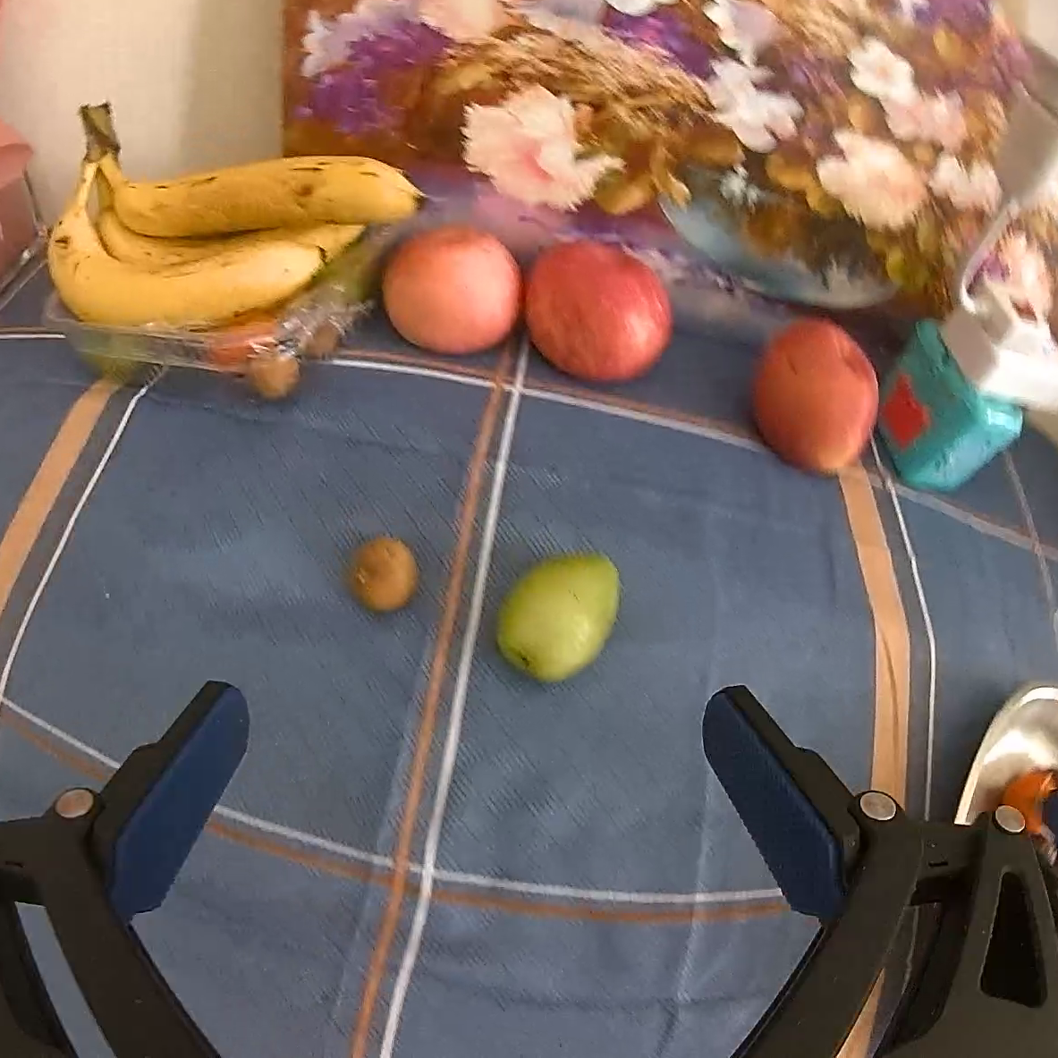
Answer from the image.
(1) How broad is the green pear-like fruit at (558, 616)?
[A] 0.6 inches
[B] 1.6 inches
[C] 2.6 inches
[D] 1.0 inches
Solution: B
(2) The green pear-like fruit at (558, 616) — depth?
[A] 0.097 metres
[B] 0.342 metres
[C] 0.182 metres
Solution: C
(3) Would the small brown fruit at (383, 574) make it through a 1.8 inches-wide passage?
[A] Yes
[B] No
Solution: A
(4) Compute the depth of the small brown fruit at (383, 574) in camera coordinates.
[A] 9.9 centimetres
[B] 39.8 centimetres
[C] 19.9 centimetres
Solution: C
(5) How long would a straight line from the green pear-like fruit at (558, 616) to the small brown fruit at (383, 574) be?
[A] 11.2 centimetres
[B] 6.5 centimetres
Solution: B
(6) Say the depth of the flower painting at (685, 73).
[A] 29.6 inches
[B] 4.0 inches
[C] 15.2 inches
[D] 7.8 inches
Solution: D
